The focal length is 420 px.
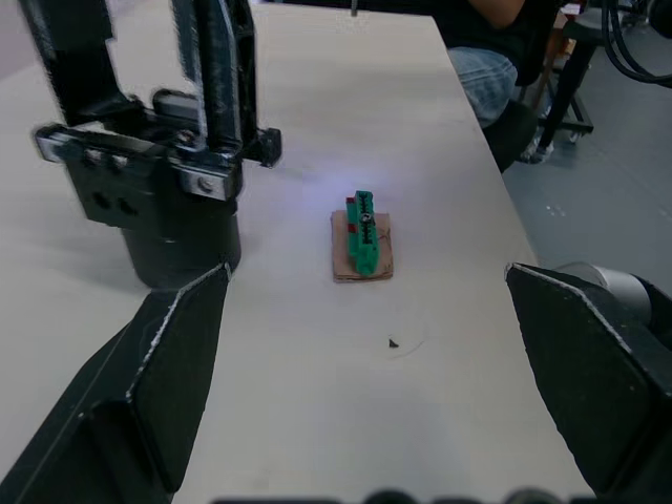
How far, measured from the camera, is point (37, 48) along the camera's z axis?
0.132 m

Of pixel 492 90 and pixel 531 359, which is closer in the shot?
pixel 531 359

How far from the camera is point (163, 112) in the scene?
0.165 m

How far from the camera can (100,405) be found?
56 mm

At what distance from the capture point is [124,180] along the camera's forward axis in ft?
0.439

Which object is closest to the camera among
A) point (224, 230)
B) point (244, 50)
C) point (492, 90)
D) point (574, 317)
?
point (574, 317)

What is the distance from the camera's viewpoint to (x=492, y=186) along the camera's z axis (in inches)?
10.55

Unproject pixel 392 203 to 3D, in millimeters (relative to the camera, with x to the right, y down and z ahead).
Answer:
(33, -27, 244)

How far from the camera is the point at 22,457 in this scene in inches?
2.10

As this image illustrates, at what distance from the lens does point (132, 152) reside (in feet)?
0.432

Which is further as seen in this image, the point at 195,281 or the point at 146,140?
the point at 146,140

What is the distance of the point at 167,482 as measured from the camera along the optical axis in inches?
2.62

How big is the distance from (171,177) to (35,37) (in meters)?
0.060

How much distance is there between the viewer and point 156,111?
166 mm

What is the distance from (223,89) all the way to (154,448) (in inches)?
4.07

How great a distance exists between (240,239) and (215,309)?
0.388 ft

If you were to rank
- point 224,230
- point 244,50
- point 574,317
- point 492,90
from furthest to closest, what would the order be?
point 492,90 → point 224,230 → point 244,50 → point 574,317

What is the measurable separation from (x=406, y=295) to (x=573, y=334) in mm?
116

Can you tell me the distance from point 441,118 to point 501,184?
0.317 feet

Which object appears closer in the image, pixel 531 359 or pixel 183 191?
pixel 531 359

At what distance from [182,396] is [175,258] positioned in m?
0.099

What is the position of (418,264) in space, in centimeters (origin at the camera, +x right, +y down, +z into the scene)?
(4.1, 0.8, 20.7)

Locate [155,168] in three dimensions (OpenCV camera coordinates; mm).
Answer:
(-57, -25, 131)
